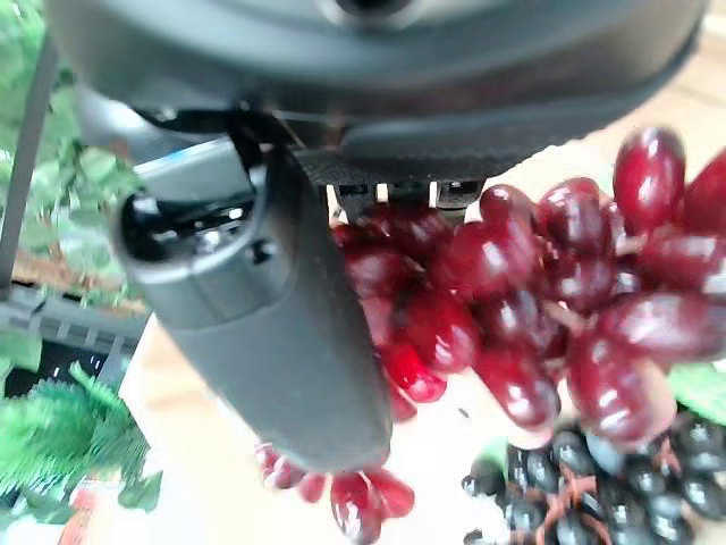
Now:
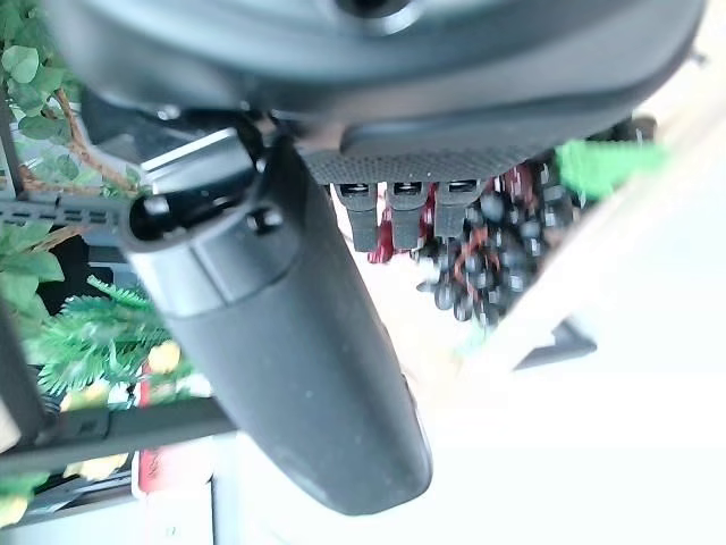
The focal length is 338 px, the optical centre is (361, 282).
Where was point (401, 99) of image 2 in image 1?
moved
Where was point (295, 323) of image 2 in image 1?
moved
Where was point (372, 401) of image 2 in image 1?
moved
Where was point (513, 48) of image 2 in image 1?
on the gripper
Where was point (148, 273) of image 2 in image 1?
moved
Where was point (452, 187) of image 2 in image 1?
on the gripper
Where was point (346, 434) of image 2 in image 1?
moved
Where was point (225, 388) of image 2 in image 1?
on the gripper
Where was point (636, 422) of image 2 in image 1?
out of view
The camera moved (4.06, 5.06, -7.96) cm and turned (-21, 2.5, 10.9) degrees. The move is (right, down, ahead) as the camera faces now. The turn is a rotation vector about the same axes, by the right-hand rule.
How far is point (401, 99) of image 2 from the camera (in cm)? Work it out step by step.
In image 1: it moved, so can't triangulate
Estimated depth ≈ 4.6 cm
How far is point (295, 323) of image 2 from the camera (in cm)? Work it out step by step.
In image 1: it moved, so can't triangulate
Estimated depth ≈ 6.0 cm
